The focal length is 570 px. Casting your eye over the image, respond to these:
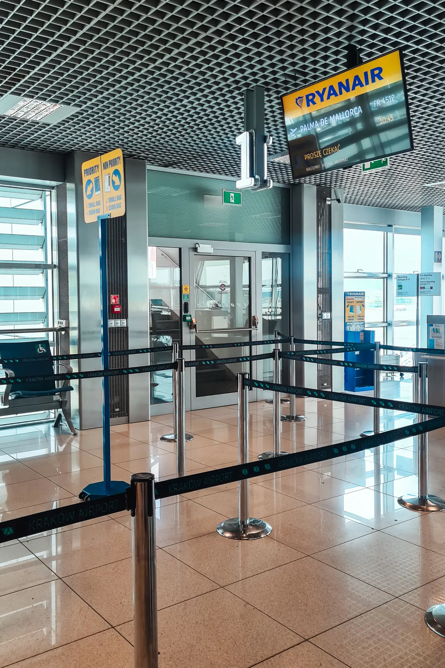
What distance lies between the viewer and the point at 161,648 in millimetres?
2314

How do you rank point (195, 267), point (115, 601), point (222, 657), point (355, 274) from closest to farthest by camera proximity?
1. point (222, 657)
2. point (115, 601)
3. point (195, 267)
4. point (355, 274)

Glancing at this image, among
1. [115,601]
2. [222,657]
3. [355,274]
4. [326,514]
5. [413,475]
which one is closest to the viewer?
[222,657]

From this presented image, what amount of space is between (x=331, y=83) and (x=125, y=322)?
380cm

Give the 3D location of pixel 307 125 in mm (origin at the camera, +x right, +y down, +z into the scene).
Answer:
(614, -1506, 4125)

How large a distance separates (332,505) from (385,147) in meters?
2.42

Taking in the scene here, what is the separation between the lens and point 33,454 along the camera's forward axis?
5.32 metres

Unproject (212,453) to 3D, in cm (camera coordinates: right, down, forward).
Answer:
(-9, 109, 523)

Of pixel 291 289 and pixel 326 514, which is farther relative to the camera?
pixel 291 289

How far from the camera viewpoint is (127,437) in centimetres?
604

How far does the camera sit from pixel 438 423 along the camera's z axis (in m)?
2.67

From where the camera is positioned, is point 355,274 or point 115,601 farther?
point 355,274

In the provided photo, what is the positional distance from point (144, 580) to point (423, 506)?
2597 millimetres

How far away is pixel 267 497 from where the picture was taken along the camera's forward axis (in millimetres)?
4066

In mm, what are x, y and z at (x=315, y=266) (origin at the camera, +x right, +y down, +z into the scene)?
(1428, -1039, 8750)

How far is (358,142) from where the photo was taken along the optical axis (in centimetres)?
389

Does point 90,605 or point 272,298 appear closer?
point 90,605

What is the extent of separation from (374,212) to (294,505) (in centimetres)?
778

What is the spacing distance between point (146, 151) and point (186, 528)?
4.45 meters

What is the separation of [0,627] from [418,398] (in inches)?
125

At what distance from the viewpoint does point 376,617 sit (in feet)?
8.26

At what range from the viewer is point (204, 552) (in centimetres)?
320

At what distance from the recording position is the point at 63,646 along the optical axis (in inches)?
91.9
